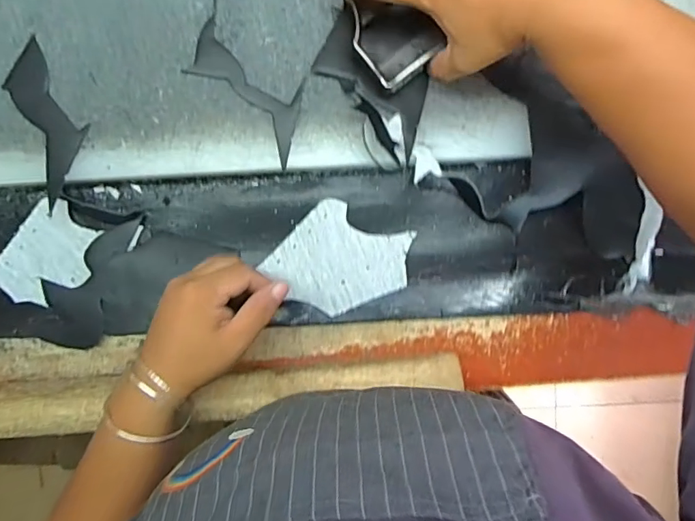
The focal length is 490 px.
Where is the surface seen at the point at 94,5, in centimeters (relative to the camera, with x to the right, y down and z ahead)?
(-21.9, -22.1, 42.5)

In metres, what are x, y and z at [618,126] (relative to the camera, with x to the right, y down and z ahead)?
(0.171, -0.084, 0.312)

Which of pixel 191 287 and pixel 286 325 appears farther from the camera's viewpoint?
pixel 286 325

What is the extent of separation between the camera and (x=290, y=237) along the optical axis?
18.51 inches

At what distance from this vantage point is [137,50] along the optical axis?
0.426m

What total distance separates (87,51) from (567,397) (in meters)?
1.482

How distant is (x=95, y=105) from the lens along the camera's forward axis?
430mm

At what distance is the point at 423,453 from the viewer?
258 millimetres

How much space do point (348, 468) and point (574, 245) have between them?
32.4cm

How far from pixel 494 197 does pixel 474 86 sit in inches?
4.16

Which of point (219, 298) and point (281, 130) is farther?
point (281, 130)

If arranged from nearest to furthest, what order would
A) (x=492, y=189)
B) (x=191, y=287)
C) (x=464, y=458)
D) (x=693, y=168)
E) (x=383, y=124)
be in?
(x=464, y=458) < (x=693, y=168) < (x=191, y=287) < (x=383, y=124) < (x=492, y=189)

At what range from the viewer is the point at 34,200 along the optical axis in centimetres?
46.5

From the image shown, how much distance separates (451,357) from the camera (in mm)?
457

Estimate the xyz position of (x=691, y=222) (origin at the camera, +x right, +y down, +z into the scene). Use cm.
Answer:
(20.9, -2.3, 30.1)

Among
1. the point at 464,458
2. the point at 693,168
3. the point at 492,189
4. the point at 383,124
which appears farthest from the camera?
the point at 492,189

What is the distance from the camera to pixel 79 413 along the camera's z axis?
437mm

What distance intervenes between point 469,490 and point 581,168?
1.034ft

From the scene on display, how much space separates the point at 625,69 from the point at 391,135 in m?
0.184

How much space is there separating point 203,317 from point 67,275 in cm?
19.8

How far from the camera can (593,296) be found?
46.1 centimetres

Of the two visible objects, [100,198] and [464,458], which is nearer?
[464,458]

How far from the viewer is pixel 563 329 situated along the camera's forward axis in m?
0.469
